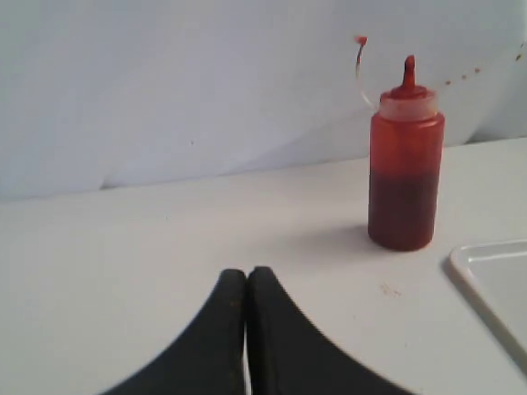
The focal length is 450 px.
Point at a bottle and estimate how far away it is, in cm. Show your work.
Pixel: (405, 168)
Edges: (398, 250), (411, 56)
Span in pixels = √((411 - 398)² + (250 - 56)²) = 194 px
Physical span ≈ 20.1 cm
Depth = focal length · physical span / span in pixels = 450 · 20.1 / 194 = 46.6 cm
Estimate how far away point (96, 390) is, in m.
0.366
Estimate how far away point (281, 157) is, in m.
0.705
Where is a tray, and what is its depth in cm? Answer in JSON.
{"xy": [490, 265], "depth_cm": 45.5}
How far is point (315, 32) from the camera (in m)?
0.610
